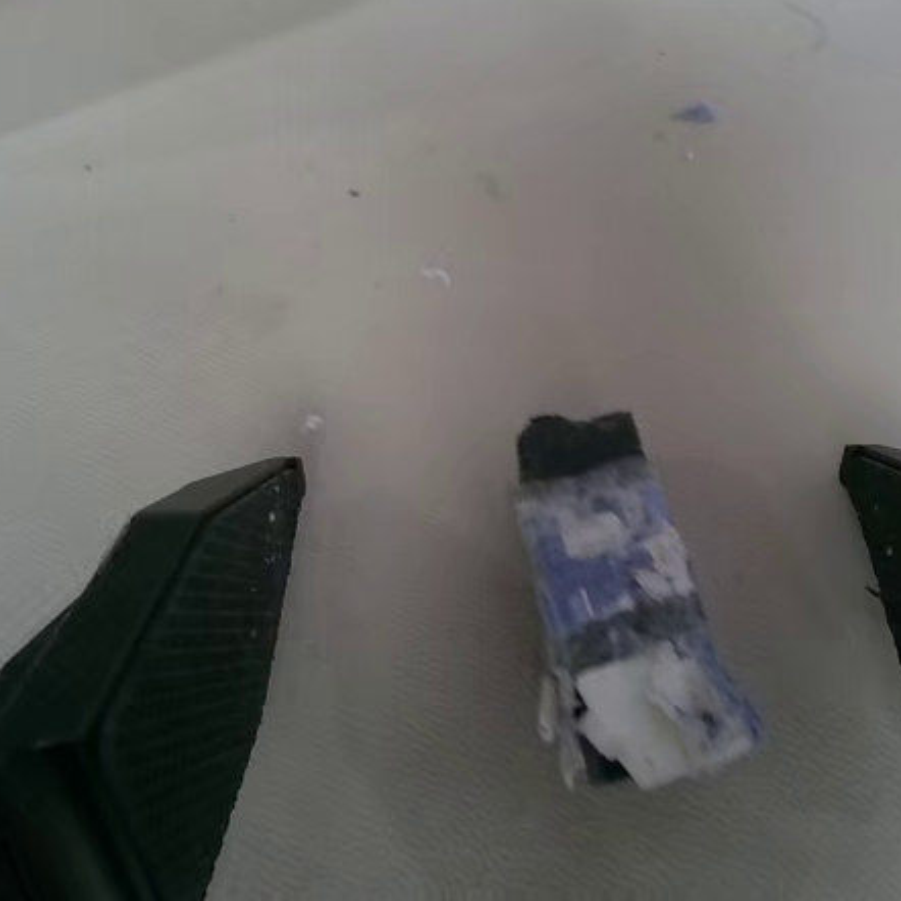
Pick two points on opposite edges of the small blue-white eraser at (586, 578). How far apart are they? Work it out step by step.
Real size ≈ 4.0 cm
Endpoints: (523, 427), (672, 780)
Size in pixels = √((672 − 523)² + (780 − 427)²) = 383 px
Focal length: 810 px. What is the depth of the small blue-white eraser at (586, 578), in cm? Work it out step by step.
Depth = focal length × real size ÷ size in pixels = 810 × 4.0 ÷ 383 = 8.5 cm
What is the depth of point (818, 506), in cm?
10.2
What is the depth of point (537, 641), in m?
0.095
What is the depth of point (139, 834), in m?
0.060
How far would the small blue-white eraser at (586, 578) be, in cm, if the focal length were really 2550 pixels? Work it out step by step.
Depth = focal length × real size ÷ size in pixels = 2550 × 4.0 ÷ 383 = 26.6 cm
